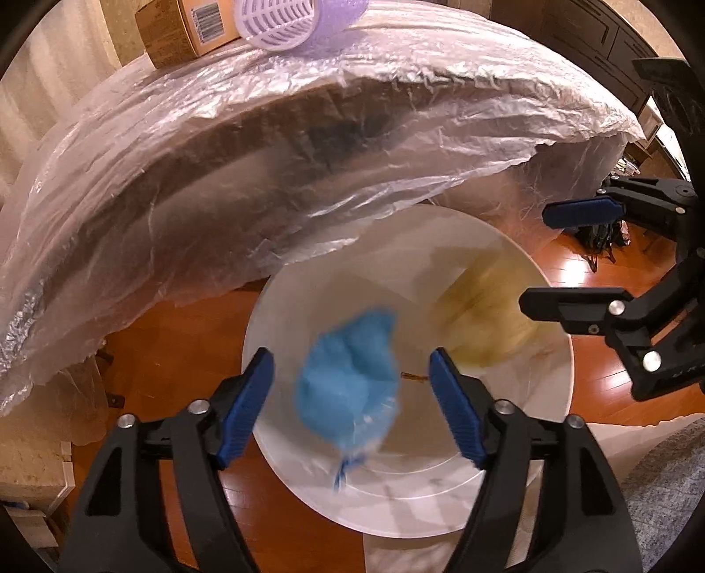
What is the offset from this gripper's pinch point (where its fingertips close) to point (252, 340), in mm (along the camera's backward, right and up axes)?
(-57, -71, -4)

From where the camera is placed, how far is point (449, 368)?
98 millimetres

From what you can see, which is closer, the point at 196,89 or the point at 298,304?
the point at 196,89

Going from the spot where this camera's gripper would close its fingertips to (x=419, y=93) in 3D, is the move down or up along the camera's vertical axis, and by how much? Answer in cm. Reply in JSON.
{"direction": "up", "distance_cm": 10.1}

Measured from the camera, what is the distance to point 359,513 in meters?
0.140

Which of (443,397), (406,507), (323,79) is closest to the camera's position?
(323,79)

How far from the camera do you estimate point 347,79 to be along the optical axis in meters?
0.062

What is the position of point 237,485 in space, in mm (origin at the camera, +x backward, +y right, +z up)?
(-208, -116, -205)

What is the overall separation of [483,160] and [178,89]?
128 millimetres

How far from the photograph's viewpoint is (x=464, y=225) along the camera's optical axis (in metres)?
0.223

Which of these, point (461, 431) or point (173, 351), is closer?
point (461, 431)

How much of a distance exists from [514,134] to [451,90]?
0.045 metres

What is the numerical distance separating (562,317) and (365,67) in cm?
12.4

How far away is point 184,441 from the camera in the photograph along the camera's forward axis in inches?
2.25

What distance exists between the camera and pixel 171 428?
61mm

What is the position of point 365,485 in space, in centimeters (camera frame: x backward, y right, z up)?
(-17.7, 1.4, -16.0)

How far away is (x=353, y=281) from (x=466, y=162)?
0.621ft

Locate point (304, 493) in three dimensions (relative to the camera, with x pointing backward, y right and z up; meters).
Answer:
(-0.143, -0.030, -0.138)

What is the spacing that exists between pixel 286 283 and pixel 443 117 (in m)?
0.175

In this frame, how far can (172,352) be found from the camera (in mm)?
248

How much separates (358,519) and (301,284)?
0.641 ft

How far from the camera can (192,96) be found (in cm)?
6.1

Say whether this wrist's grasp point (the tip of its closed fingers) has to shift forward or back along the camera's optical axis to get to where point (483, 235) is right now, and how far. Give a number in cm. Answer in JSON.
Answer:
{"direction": "forward", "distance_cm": 9.2}

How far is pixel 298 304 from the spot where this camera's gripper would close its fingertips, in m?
0.116

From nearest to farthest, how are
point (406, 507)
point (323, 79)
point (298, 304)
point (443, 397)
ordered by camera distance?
point (323, 79), point (443, 397), point (406, 507), point (298, 304)

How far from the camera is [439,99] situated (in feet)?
0.250
